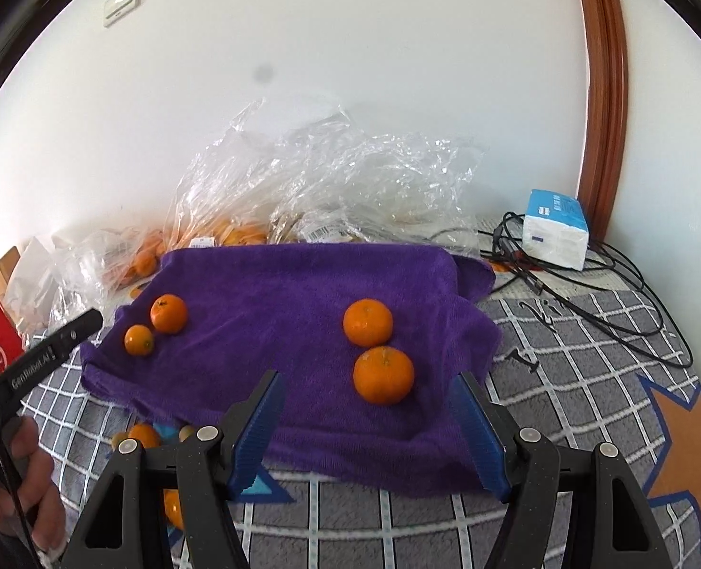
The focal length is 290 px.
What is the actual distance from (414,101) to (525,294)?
0.298 m

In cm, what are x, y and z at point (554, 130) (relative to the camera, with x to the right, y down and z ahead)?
(32.9, -26.2, 34.6)

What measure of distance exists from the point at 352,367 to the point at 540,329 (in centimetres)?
17.2

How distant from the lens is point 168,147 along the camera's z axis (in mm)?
377

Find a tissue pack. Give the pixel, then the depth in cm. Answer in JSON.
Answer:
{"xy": [555, 228], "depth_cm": 28.4}

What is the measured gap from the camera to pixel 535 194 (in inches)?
14.33

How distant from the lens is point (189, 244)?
372 millimetres

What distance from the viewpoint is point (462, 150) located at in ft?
1.054

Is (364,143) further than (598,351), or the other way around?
(364,143)

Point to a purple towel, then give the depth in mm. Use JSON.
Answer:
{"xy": [291, 290], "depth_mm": 301}

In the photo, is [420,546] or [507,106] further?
[507,106]

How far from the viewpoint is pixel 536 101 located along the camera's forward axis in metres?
0.325

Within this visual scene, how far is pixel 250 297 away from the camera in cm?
29.9

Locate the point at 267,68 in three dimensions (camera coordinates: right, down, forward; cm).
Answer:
(-12.1, -30.8, 32.1)

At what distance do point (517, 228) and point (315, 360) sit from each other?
0.360 metres

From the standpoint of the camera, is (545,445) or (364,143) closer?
(545,445)

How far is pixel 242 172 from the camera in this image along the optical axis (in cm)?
37.1

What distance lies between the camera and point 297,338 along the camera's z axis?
0.808 ft

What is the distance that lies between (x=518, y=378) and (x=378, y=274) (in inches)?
6.59
